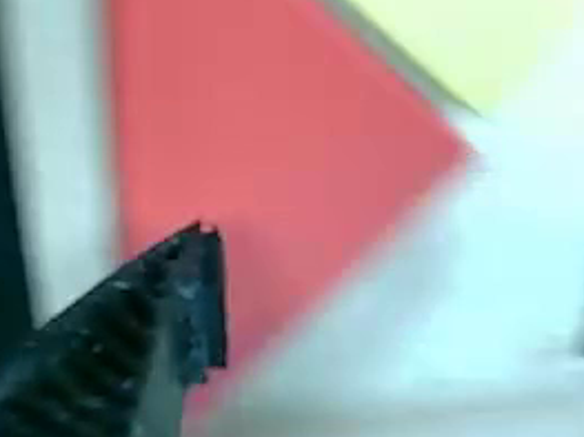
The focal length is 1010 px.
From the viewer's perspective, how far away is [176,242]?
0.124 m

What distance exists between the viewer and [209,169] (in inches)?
5.42

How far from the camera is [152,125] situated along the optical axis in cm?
13.4

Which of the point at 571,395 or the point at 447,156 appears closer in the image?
the point at 447,156

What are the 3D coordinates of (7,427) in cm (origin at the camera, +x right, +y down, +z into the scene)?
(-2.6, 1.9, 9.7)

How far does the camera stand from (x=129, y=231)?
0.142 meters

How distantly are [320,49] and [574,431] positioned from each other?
8.7cm

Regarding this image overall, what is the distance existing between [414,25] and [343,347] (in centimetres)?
5.8

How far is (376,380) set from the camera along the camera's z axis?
6.70 inches

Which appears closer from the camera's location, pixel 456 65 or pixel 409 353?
pixel 456 65

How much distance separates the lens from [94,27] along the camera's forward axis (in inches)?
4.94

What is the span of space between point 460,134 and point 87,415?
0.220ft

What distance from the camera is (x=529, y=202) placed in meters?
0.156

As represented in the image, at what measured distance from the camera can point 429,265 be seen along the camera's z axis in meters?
0.159

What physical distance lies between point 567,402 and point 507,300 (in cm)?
2.5

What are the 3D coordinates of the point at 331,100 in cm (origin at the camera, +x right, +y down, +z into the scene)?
(0.5, -1.6, 13.5)

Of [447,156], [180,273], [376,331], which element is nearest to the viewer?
[180,273]
